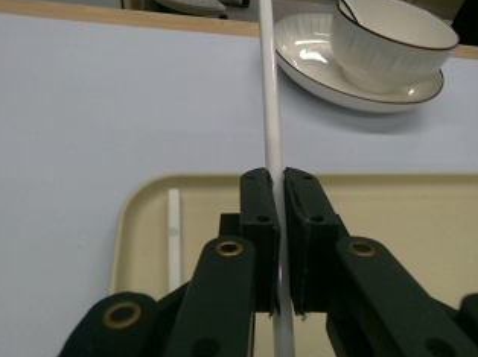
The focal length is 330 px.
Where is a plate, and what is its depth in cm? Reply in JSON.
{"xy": [308, 63], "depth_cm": 35.3}
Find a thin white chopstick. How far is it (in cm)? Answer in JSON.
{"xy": [283, 319], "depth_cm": 8.6}
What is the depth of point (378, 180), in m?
0.24
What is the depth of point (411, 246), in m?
0.21
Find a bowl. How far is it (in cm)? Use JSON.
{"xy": [393, 49], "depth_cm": 26.8}
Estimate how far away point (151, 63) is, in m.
0.32
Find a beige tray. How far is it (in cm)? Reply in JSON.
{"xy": [469, 227], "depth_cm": 23.3}
